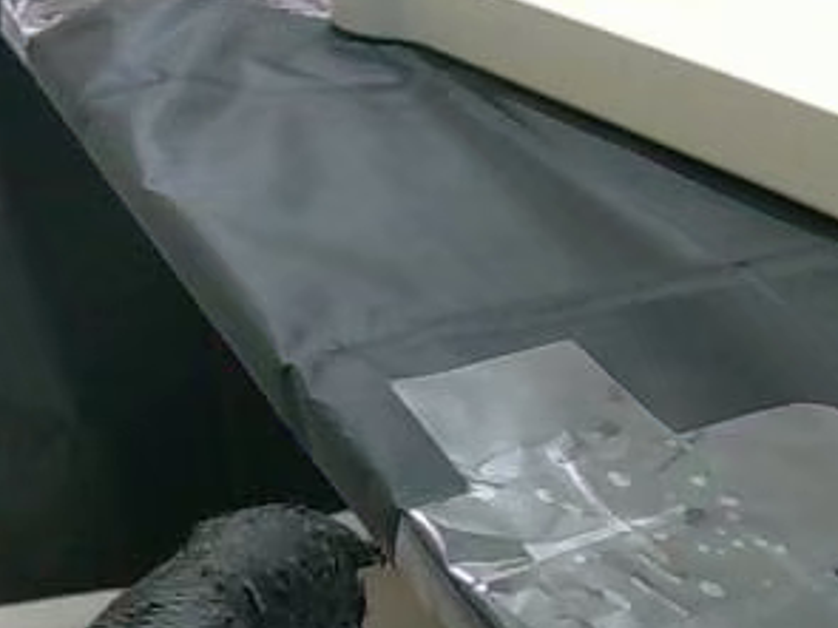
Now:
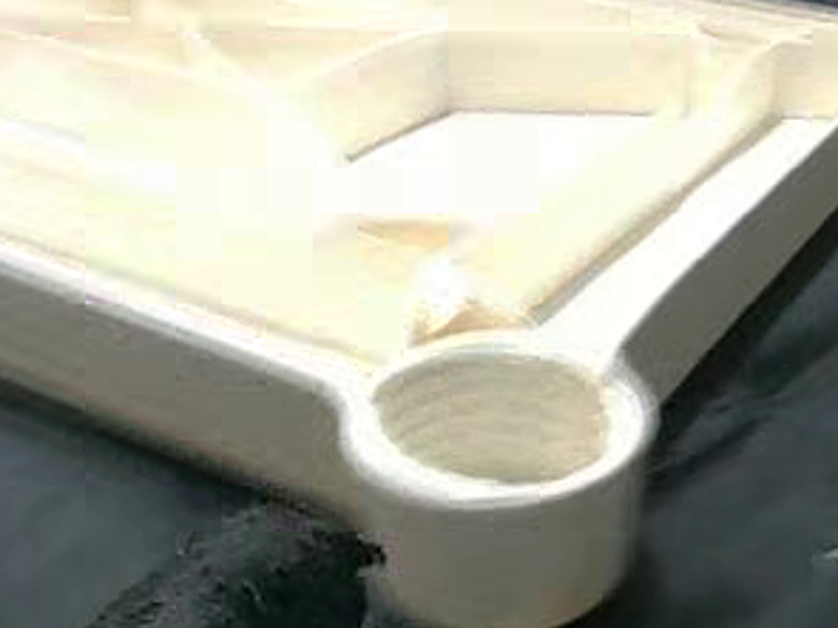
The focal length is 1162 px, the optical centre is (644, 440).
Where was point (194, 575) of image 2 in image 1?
on the gripper
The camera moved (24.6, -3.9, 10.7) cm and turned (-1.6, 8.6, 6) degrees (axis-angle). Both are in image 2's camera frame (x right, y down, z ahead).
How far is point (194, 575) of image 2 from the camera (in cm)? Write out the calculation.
Match in image 1: it moves with the camera, so can't triangulate
Depth by eye ≈ 8.0 cm
